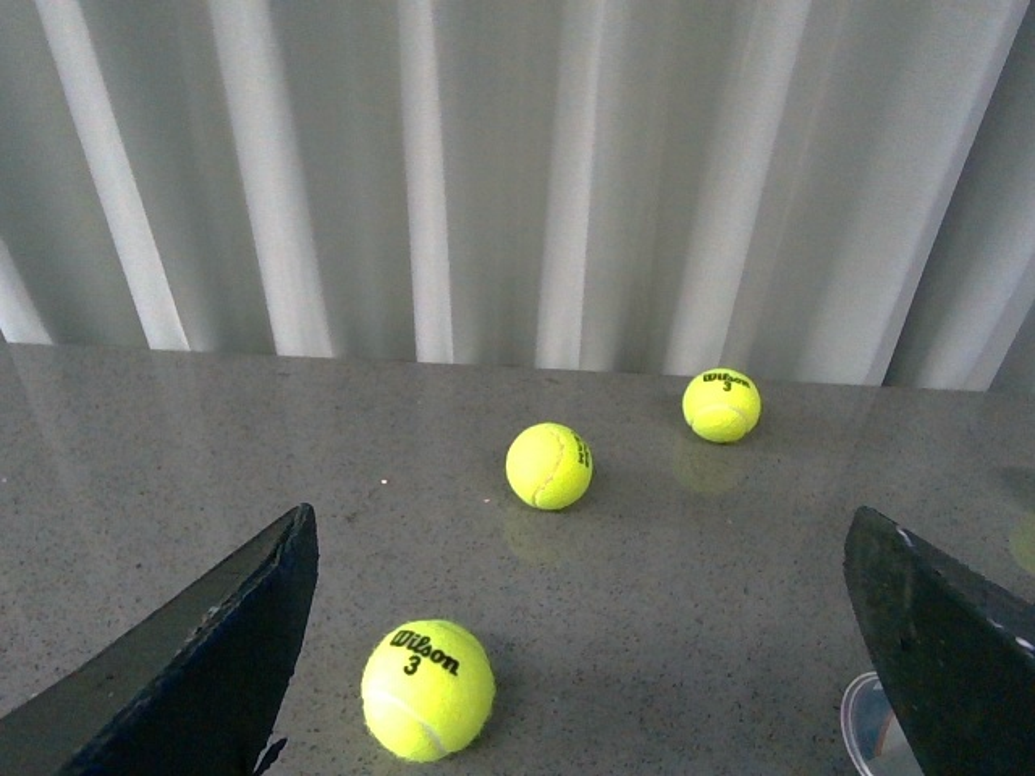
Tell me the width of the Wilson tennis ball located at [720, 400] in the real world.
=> 6.8 cm
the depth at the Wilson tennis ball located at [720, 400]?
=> 57.4 cm
